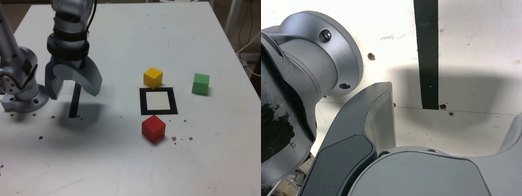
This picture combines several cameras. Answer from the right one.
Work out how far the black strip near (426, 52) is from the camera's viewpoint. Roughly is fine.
It's 16 centimeters away.

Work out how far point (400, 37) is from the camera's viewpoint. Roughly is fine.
It's 16 centimeters away.

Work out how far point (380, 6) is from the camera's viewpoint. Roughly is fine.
It's 14 centimeters away.

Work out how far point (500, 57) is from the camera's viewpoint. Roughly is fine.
It's 14 centimeters away.

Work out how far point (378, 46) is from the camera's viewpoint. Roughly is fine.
It's 17 centimeters away.

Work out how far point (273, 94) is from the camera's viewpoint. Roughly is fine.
It's 11 centimeters away.

